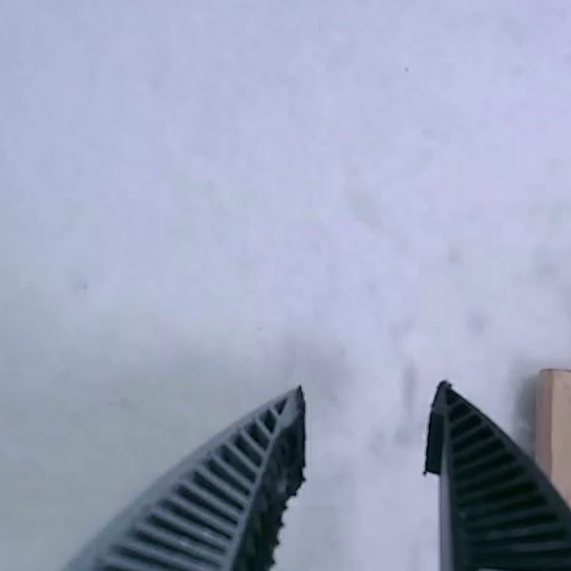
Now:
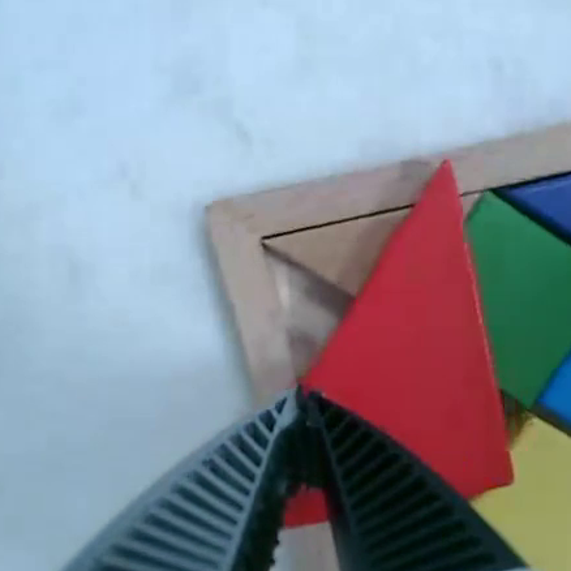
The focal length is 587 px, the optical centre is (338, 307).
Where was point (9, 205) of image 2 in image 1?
[371, 344]
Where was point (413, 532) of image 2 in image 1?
on the gripper
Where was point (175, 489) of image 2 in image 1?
on the gripper
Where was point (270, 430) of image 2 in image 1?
on the gripper
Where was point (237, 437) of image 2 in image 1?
on the gripper
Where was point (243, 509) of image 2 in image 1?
on the gripper
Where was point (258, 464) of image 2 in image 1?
on the gripper
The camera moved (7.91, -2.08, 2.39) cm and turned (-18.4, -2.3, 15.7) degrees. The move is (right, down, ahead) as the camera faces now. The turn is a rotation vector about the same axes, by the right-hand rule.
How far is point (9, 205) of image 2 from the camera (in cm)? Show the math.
In image 1: (371, 344)
Lens distortion: small
Corrected for the turn = (371, 344) rotated by (18.4, 2.3, -15.7) degrees = (379, 140)
Disparity in x = 379 - 9 = 370 px
Pixels from centre = 379 - 338 = 41 px
Depth = (focal length * move right - pixels from centre * move ahead) / disparity = (587 * 7.91 - 41 * 2.39) / 370 = (4643.17 - 97.99) / 370 = 4545.18 / 370 = 12.3 cm
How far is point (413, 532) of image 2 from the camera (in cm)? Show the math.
In image 1: it moves with the camera, so can't triangulate
Depth: about 8.9 cm
